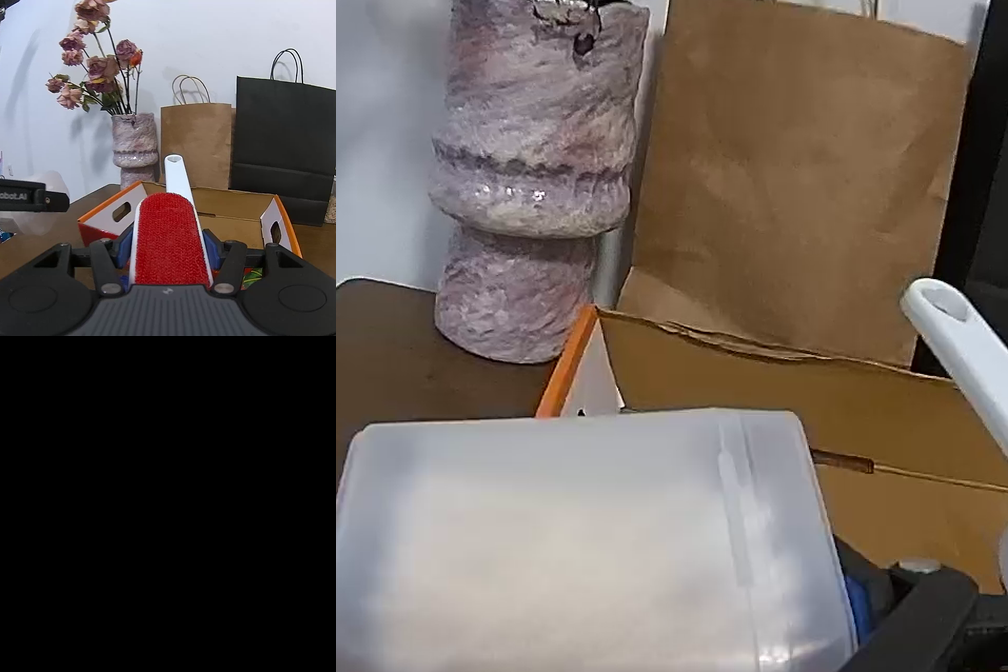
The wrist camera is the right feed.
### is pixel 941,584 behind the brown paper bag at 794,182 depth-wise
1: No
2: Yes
1

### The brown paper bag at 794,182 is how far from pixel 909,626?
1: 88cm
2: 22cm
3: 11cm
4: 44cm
4

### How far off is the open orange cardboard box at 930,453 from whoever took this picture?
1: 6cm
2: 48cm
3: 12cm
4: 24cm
2

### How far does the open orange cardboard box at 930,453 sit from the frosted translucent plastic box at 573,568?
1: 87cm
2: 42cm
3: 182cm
2

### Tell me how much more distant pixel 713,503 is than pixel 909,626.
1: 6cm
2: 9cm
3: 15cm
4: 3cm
4

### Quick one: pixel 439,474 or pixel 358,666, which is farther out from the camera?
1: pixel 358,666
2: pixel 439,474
2

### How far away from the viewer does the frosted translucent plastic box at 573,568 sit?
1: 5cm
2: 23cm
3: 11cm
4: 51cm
3

